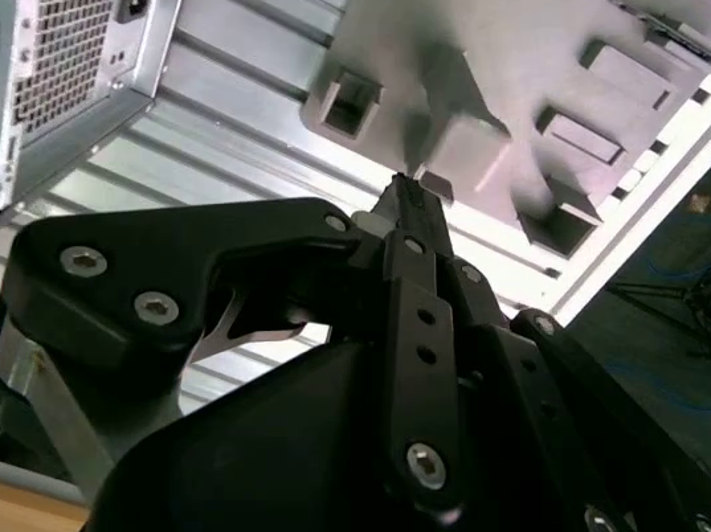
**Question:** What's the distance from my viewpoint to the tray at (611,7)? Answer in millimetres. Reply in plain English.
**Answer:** It's about 294 mm away.

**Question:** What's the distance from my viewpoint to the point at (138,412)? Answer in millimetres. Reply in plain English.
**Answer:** It's about 76 mm away.

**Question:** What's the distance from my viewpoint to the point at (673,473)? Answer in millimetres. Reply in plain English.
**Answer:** It's about 89 mm away.

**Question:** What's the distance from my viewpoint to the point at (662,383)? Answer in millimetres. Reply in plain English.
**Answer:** It's about 1558 mm away.

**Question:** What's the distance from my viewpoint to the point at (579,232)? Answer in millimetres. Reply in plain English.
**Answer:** It's about 346 mm away.

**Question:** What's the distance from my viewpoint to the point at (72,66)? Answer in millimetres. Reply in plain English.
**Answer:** It's about 248 mm away.

